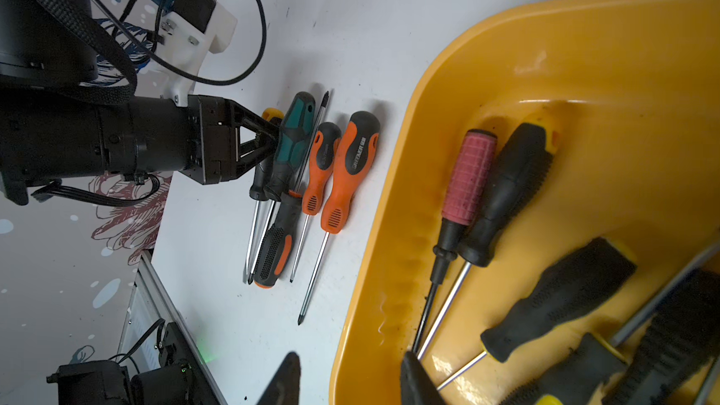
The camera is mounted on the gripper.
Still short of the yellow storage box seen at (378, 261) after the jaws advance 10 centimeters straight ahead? No
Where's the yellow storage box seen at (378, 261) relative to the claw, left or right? Right
